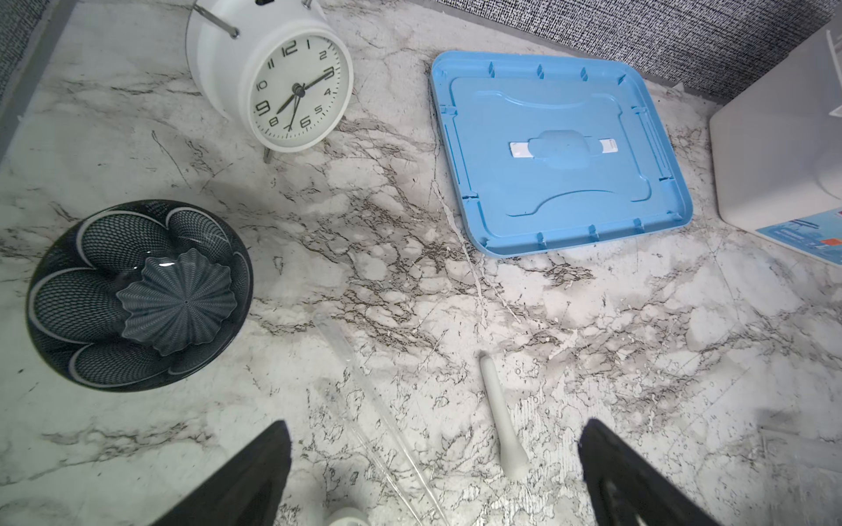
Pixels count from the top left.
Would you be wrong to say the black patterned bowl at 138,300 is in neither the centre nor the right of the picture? no
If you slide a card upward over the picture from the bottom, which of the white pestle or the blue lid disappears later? the blue lid
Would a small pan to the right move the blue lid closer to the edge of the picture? no
